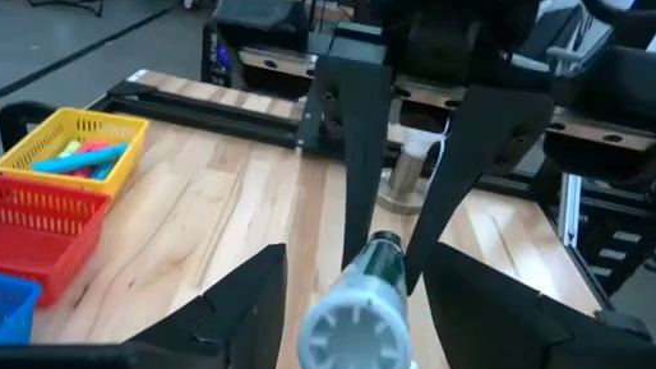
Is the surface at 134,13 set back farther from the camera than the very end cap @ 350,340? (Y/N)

Y

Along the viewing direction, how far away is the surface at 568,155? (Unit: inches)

about 7.0 inches

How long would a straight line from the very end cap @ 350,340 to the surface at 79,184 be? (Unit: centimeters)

about 43.8 centimeters

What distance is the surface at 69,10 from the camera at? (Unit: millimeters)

about 3573 millimeters

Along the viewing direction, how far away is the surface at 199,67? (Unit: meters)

about 3.112 meters

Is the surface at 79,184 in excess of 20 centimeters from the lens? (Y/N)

Y

